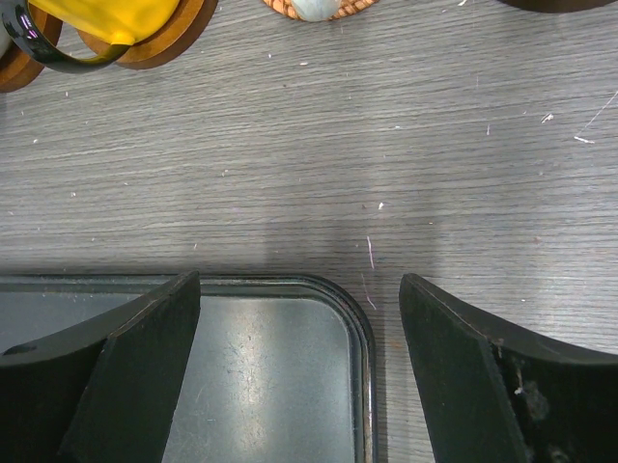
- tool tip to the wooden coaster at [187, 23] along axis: 15.4 cm.
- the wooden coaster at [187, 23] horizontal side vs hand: Left.
